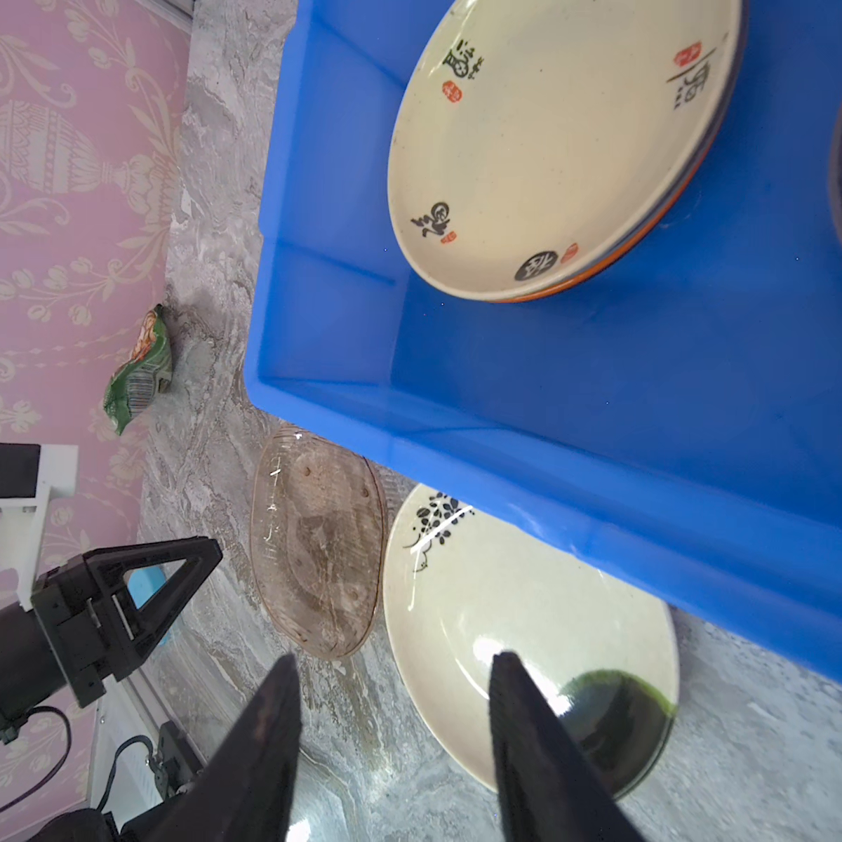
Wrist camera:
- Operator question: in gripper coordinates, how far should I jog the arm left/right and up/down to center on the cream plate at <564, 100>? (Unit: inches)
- Right: 3.0 in, up: 4.2 in
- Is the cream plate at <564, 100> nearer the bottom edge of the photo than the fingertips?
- No
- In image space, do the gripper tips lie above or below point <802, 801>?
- Above
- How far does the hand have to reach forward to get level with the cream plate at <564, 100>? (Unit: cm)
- About 17.3 cm
